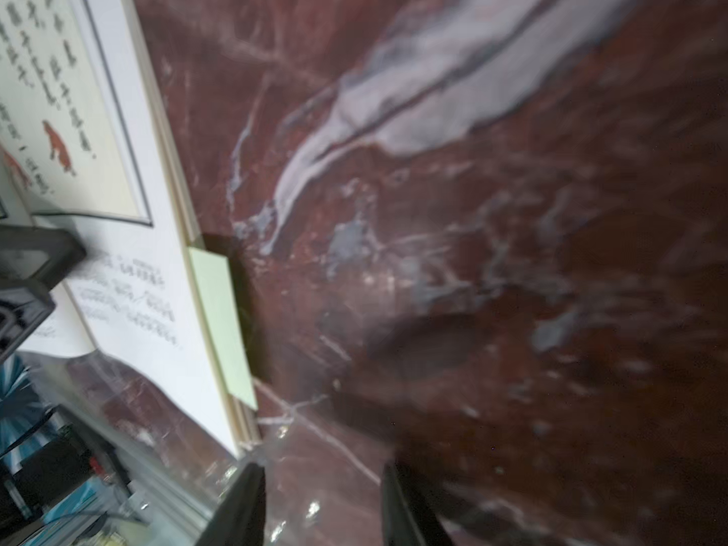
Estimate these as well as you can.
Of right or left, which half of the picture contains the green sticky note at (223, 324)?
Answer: Left.
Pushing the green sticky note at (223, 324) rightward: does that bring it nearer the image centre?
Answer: Yes.
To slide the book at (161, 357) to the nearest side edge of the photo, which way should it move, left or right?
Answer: Left.
